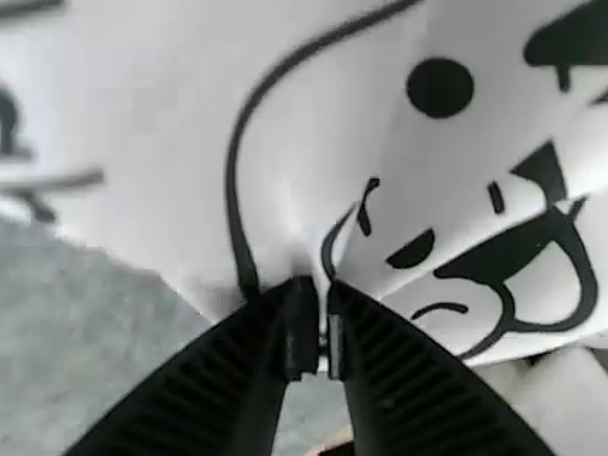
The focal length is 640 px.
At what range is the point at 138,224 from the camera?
130mm

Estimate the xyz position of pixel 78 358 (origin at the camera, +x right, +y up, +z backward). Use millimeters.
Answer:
(-51, -29, -151)

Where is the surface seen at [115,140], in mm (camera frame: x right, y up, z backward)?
(-33, 16, -116)

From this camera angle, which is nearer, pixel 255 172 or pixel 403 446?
pixel 403 446

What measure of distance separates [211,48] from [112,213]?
0.039m

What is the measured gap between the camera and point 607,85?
138 mm

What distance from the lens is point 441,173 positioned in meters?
0.139

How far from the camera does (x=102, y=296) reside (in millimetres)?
142

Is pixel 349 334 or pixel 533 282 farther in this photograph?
pixel 533 282

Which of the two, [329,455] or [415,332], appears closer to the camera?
[415,332]

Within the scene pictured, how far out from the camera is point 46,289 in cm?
13.7

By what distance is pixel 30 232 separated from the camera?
0.418 ft

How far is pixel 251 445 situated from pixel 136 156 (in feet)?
0.180

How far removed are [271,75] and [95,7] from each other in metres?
0.030

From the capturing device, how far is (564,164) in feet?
0.481

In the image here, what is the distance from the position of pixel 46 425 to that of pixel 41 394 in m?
0.011

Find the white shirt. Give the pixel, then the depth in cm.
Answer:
(332, 72), 11.7 cm

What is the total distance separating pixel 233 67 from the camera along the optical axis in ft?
0.367
